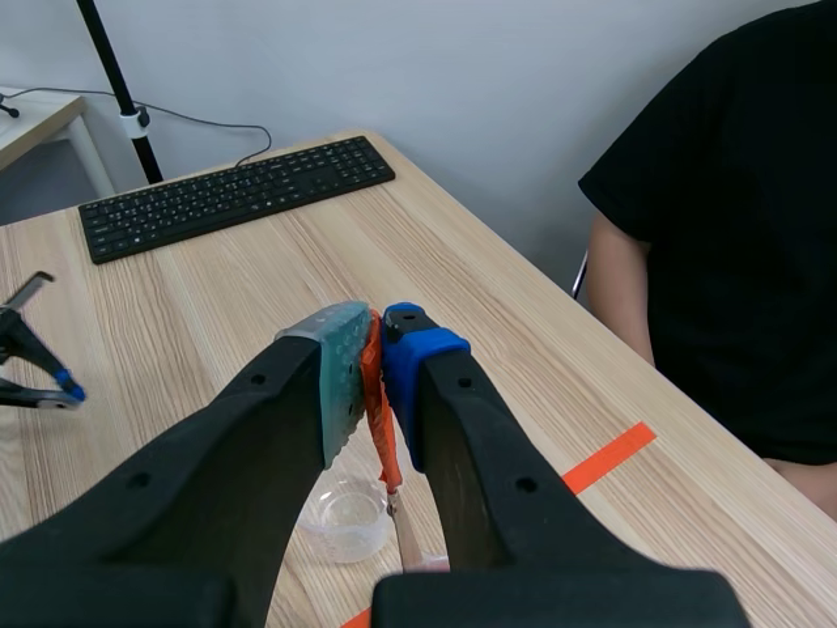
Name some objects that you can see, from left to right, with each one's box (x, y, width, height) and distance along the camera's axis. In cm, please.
- black keyboard: [78, 136, 317, 128]; 66.2 cm
- clear plastic cup: [297, 470, 93, 93]; 42.7 cm
- orange tape strip: [341, 423, 314, 205]; 47.5 cm

